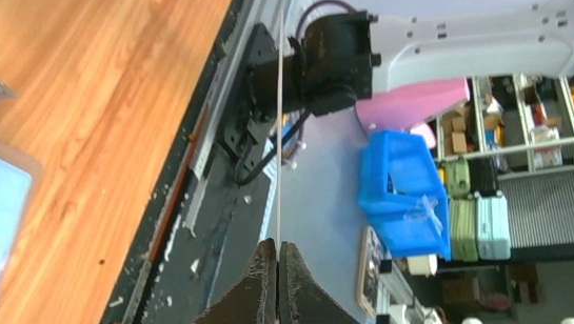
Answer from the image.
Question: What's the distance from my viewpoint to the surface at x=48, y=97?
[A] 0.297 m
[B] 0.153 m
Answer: A

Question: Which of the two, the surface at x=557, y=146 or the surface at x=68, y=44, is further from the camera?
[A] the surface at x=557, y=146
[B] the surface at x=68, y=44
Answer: A

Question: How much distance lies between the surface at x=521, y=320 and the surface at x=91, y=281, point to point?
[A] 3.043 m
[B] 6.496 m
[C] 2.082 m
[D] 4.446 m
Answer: D

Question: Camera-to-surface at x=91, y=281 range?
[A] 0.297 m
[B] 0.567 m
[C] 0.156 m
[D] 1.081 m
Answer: A

